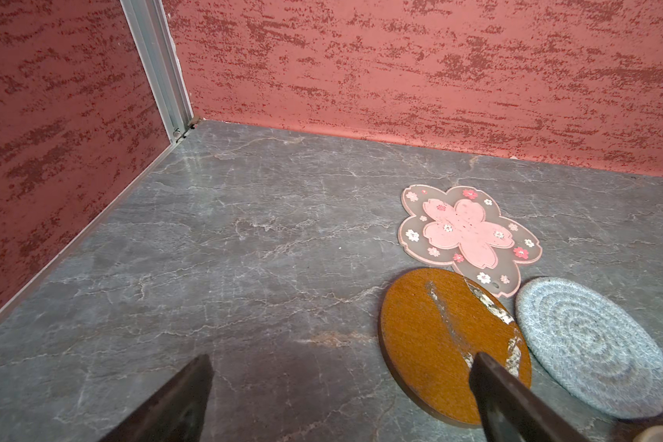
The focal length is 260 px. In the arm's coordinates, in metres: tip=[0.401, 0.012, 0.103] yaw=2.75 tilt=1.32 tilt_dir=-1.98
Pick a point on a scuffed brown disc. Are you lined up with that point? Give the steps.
Scuffed brown disc: pixel (443, 320)
Going straight down, the gripper lands at: (326, 433)
Offset right in the picture ≈ 0.088 m
Offset up in the picture ≈ 0.067 m
Picture right, in the arm's axes = (cos(yaw), sin(yaw)) = (cos(2.75), sin(2.75)) = (-0.924, 0.382)
Picture up, in the arm's axes = (-sin(yaw), cos(yaw)) = (-0.382, -0.924)
Move = offset right × picture right + offset up × picture up = 0.088 × (-0.924, 0.382) + 0.067 × (-0.382, -0.924) = (-0.107, -0.028) m
Goal = tip + move = (0.401, 0.012) + (-0.107, -0.028) = (0.294, -0.016) m
Length of the move = √((-0.107)² + (-0.028)²) = 0.111 m
Lined up (within 0.02 m)? 0.111 ≥ 0.02, so no
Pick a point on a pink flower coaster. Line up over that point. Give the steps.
Pink flower coaster: pixel (456, 231)
Going straight down, the gripper lands at: (326, 433)
Offset right in the picture ≈ 0.135 m
Offset up in the picture ≈ 0.169 m
Picture right, in the arm's axes = (cos(yaw), sin(yaw)) = (cos(2.75), sin(2.75)) = (-0.924, 0.382)
Picture up, in the arm's axes = (-sin(yaw), cos(yaw)) = (-0.382, -0.924)
Move = offset right × picture right + offset up × picture up = 0.135 × (-0.924, 0.382) + 0.169 × (-0.382, -0.924) = (-0.189, -0.105) m
Goal = tip + move = (0.401, 0.012) + (-0.189, -0.105) = (0.212, -0.093) m
Length of the move = √((-0.189)² + (-0.105)²) = 0.216 m
Already lined up (within 0.02 m)? 0.216 ≥ 0.02, so no
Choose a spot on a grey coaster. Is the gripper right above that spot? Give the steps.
Grey coaster: pixel (588, 342)
Going straight down, the gripper lands at: (326, 433)
Offset right in the picture ≈ 0.210 m
Offset up in the picture ≈ 0.059 m
Picture right, in the arm's axes = (cos(yaw), sin(yaw)) = (cos(2.75), sin(2.75)) = (-0.924, 0.382)
Picture up, in the arm's axes = (-sin(yaw), cos(yaw)) = (-0.382, -0.924)
Move = offset right × picture right + offset up × picture up = 0.210 × (-0.924, 0.382) + 0.059 × (-0.382, -0.924) = (-0.217, 0.026) m
Goal = tip + move = (0.401, 0.012) + (-0.217, 0.026) = (0.184, 0.038) m
Length of the move = √((-0.217)² + 0.026²) = 0.219 m
Lined up (within 0.02 m)? 0.219 ≥ 0.02, so no
